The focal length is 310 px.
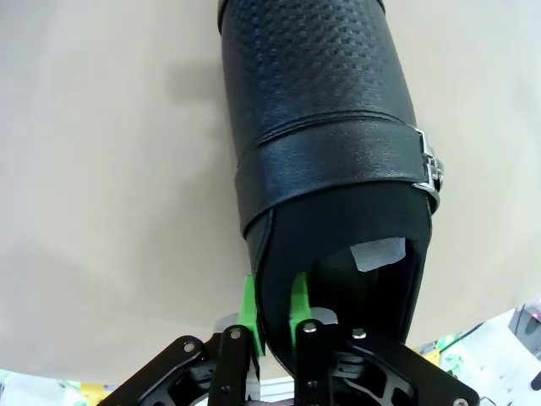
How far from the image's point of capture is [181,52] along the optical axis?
0.490ft

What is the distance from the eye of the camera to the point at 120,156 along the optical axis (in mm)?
162

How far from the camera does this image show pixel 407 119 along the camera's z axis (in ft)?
0.351

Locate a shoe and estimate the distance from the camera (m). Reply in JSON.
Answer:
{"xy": [330, 161], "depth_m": 0.095}

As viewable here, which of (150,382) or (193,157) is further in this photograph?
(193,157)

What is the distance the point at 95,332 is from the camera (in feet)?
0.649

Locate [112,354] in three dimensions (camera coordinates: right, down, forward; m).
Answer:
(-0.130, 0.120, 0.208)

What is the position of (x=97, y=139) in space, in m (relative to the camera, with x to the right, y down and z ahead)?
(-0.101, -0.040, 0.156)

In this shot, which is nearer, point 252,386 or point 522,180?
point 252,386

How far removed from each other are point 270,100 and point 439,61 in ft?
0.501

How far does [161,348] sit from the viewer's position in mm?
213

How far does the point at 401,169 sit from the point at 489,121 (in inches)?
7.02

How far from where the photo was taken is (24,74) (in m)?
0.130

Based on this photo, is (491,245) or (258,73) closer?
(258,73)

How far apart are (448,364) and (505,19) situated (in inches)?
22.53

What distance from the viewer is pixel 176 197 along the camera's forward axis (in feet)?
0.579

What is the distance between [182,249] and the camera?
7.41 inches

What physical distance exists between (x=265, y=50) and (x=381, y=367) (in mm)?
116
